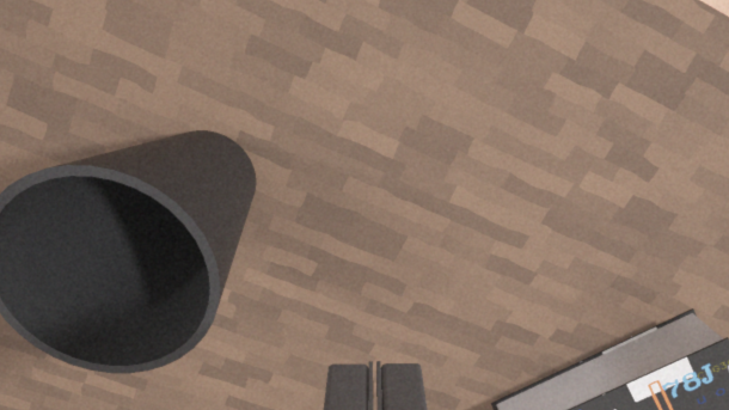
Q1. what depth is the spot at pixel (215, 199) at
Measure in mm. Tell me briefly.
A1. The distance from the camera to the spot at pixel (215, 199) is 155 millimetres.

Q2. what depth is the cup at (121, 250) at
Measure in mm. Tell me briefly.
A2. The distance from the camera to the cup at (121, 250) is 188 millimetres.

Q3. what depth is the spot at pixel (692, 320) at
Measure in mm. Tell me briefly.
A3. The distance from the camera to the spot at pixel (692, 320) is 255 millimetres.

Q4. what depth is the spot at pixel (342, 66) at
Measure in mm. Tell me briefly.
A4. The distance from the camera to the spot at pixel (342, 66) is 212 millimetres.

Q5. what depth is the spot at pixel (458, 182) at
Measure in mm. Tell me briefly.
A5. The distance from the camera to the spot at pixel (458, 182) is 232 millimetres.

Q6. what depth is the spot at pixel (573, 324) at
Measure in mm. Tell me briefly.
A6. The distance from the camera to the spot at pixel (573, 324) is 262 millimetres.

